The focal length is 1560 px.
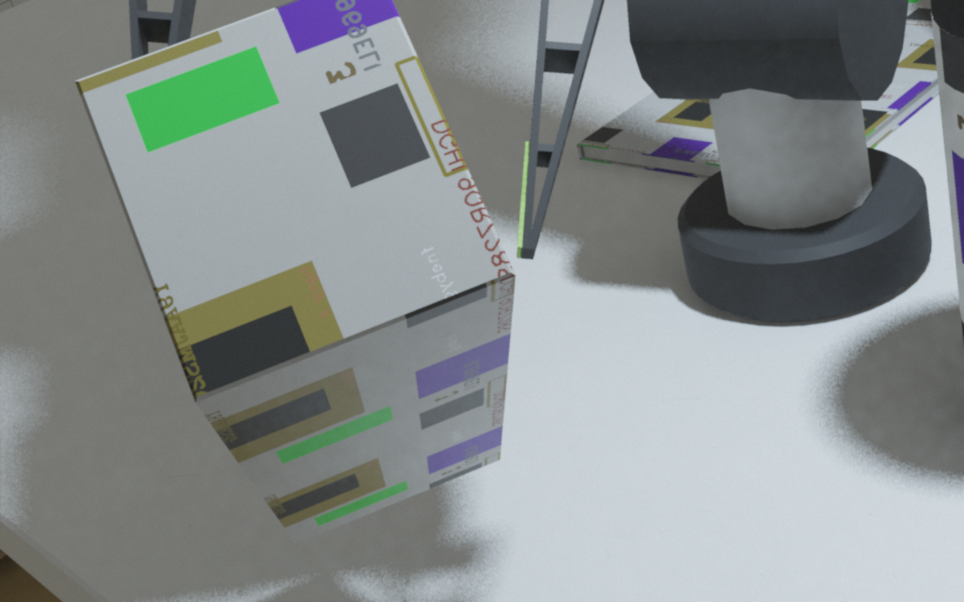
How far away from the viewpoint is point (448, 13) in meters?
1.135

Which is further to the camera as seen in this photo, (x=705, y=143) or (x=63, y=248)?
(x=63, y=248)

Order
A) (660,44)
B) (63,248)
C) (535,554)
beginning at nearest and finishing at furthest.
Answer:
(535,554)
(660,44)
(63,248)

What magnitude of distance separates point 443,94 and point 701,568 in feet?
1.701

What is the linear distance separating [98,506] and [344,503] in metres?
0.239

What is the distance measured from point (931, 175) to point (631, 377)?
0.202 metres

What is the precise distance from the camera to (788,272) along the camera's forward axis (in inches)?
25.38

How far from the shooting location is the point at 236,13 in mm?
1264

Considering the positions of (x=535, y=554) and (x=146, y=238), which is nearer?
(x=146, y=238)

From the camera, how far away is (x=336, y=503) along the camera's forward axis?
45.2 cm

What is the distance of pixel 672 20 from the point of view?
62.5 centimetres

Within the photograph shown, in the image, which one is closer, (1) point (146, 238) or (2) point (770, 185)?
(1) point (146, 238)

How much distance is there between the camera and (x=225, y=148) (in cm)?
32.4

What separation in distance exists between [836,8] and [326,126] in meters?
0.318

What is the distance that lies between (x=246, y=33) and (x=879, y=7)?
36.4 cm

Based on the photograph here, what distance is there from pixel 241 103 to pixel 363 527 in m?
0.305

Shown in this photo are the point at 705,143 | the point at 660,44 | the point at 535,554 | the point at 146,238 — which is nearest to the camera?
the point at 146,238

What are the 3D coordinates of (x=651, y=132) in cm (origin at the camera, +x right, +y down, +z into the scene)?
(9.1, -9.1, 84.3)

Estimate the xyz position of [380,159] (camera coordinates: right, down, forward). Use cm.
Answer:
(-2.1, -2.9, 32.3)

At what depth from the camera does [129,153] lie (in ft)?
1.061

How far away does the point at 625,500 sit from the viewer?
580 millimetres

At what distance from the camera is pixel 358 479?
0.435 m

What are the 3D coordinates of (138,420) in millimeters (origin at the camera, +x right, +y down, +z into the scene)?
(-158, 55, 717)
